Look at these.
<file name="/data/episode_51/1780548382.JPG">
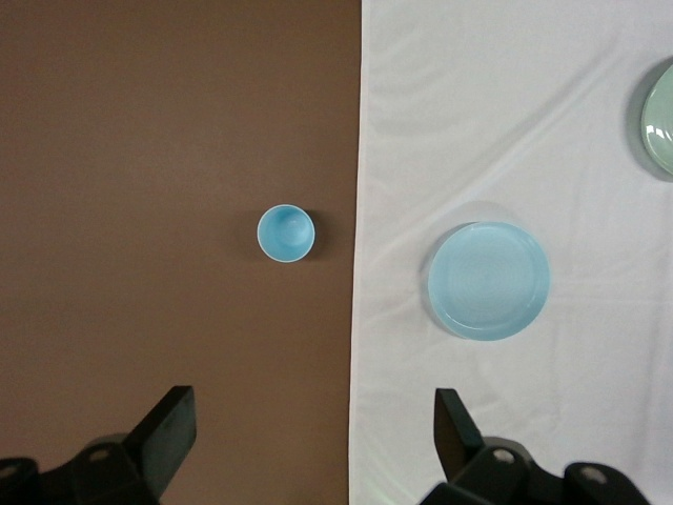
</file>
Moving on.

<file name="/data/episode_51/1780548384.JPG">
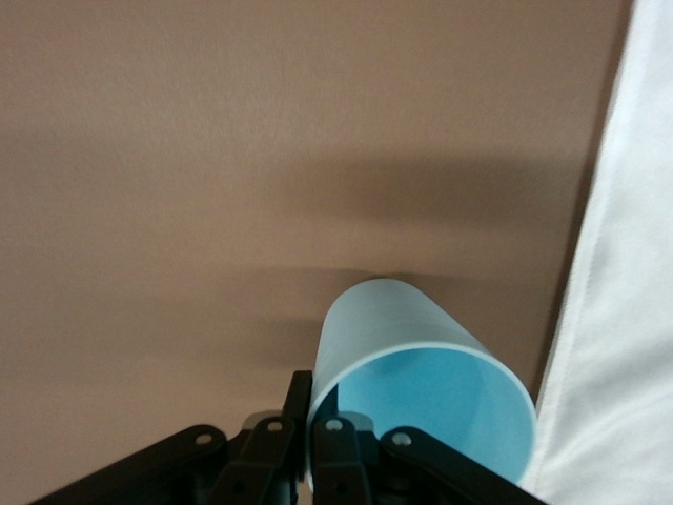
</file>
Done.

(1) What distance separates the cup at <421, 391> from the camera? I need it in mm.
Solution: 197 mm
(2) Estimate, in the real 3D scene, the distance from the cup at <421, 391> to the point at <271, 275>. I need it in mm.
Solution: 95 mm
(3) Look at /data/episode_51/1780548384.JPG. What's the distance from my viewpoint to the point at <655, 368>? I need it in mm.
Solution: 218 mm
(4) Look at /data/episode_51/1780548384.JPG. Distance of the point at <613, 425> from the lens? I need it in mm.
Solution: 227 mm
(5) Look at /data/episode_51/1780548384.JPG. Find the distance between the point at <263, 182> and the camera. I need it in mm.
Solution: 203 mm
